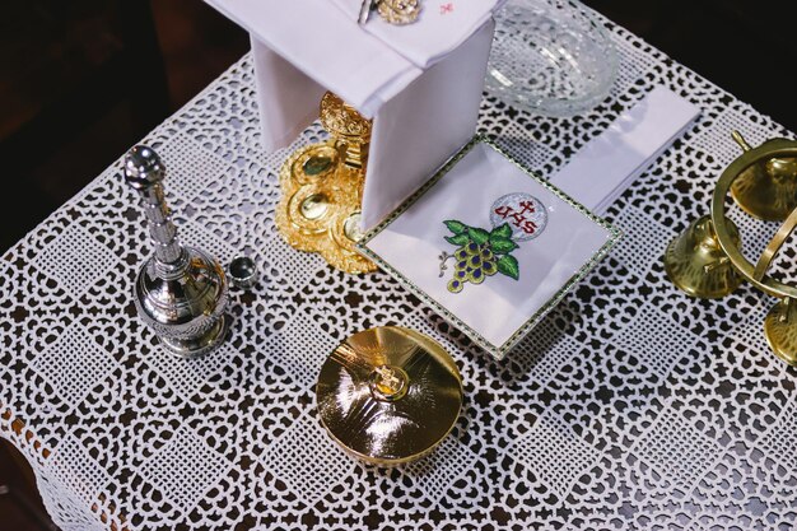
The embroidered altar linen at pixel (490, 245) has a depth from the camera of 1.2 meters.
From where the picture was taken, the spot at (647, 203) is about 1.3 meters away.
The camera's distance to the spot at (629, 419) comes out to 1.2 meters.
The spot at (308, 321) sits 1.3 meters from the camera.
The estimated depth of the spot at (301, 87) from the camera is 1.3 meters.
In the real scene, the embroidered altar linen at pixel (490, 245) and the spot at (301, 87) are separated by 0.2 meters, point to point.
